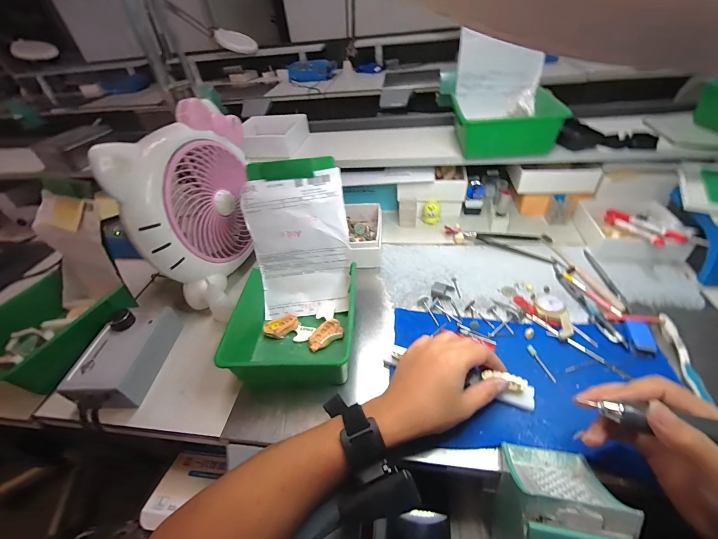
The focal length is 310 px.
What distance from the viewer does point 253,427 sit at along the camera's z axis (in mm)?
367

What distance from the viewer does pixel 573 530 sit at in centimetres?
22.8

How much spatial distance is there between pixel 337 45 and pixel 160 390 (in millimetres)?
2012

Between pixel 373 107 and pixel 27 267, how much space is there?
135.6cm

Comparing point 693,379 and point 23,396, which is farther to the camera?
point 23,396

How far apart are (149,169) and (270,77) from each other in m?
1.90

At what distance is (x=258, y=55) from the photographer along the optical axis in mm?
1850

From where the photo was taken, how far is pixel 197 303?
48.1 cm

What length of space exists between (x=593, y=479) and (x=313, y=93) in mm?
1727

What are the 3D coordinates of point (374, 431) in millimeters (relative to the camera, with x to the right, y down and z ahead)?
(14, 148, 287)

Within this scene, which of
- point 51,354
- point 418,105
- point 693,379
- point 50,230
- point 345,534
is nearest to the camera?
point 345,534

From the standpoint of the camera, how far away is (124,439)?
915mm

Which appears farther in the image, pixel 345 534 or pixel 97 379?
pixel 97 379

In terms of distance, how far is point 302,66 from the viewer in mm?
1717

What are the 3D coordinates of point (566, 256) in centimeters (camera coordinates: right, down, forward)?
(33.8, -2.1, 51.1)

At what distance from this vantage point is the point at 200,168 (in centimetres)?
47.6

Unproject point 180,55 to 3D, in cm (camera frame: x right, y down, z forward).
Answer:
(-117.5, -140.5, 206.3)

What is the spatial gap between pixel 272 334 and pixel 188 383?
4.78 inches

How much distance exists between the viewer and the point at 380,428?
28.8 cm

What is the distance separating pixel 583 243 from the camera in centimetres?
53.4

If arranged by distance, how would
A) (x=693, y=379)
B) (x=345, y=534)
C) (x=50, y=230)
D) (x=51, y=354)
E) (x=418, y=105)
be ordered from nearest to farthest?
1. (x=345, y=534)
2. (x=693, y=379)
3. (x=51, y=354)
4. (x=50, y=230)
5. (x=418, y=105)

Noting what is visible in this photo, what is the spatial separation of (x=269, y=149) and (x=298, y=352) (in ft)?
1.45

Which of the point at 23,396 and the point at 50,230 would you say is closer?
the point at 23,396
